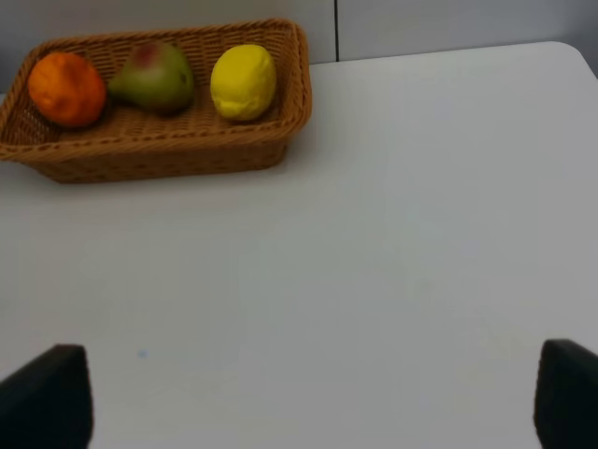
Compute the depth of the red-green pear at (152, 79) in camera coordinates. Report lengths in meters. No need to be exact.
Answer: 0.56
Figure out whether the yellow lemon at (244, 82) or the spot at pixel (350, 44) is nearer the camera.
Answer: yellow lemon at (244, 82)
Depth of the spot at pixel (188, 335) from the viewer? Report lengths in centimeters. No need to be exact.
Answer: 43
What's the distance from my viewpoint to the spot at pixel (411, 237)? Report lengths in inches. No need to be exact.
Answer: 19
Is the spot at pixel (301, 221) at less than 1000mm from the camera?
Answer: Yes
